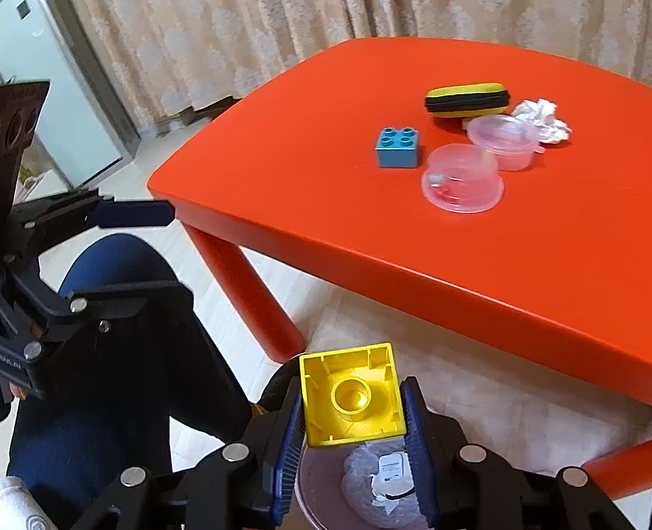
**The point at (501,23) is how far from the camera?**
86 cm

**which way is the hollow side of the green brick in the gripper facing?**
The brick in the gripper is yellow, not green, and its hollow side faces the camera.

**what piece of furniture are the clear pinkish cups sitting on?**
Table

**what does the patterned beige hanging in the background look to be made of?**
It looks like fabric.

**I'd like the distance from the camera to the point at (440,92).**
27 cm

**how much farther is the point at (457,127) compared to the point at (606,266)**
13 cm

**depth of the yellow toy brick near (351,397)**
11 cm

